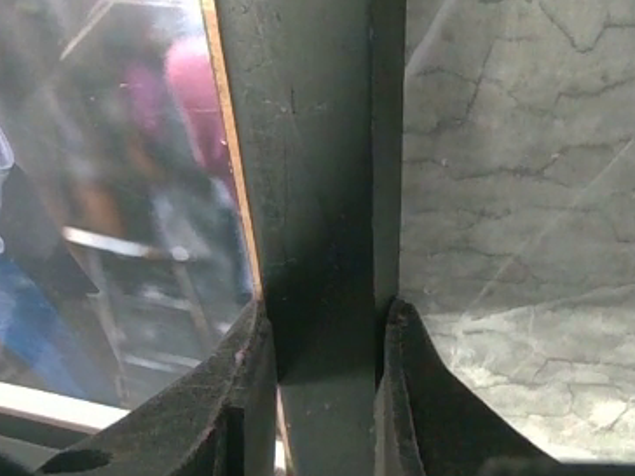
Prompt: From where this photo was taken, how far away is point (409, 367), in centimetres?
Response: About 10.3 cm.

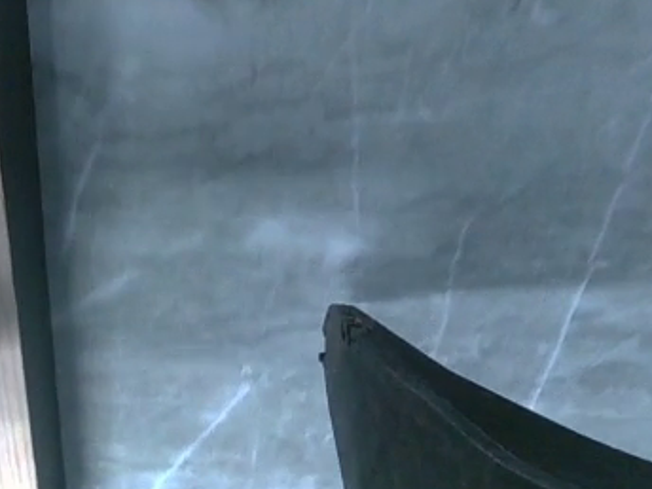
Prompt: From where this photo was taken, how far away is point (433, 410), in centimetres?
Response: About 9.7 cm.

